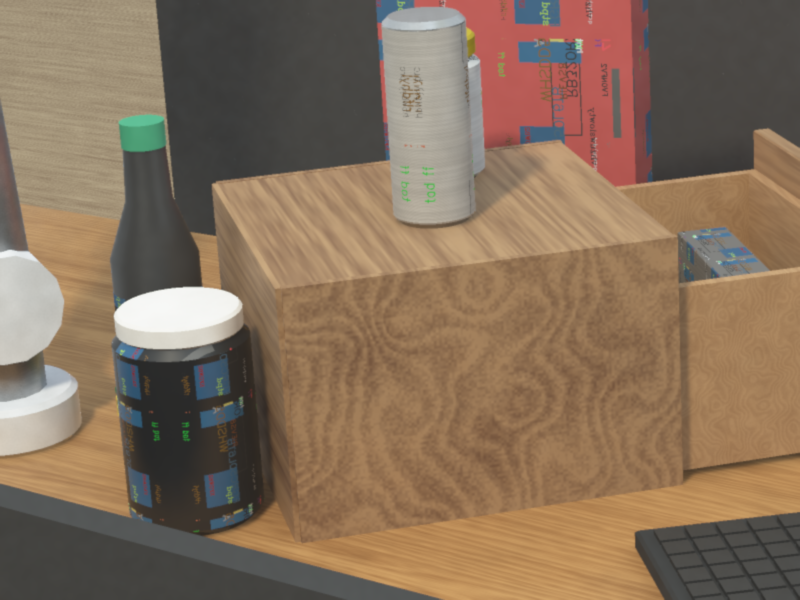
Which is nearer to us in this shot, the jar at (188, 410) or pixel (279, 591)? pixel (279, 591)
The can at (429, 116) — depth? Use m. Digits only. 1.47
Could you check which is nearer to the camera, pixel (102, 415) or pixel (435, 247)? pixel (435, 247)
I want to know how far pixel (35, 436) is from the camera. Use m. Digits only. 1.61
Measure the straight-line distance from the can at (429, 116) to pixel (35, 436). Use m. Digits only. 0.37
I'd like the distance from the camera to pixel (647, 208). Use m. Digits only. 1.69
Compute the depth of pixel (391, 432) in camera coordinates. Use m. Digits only. 1.44
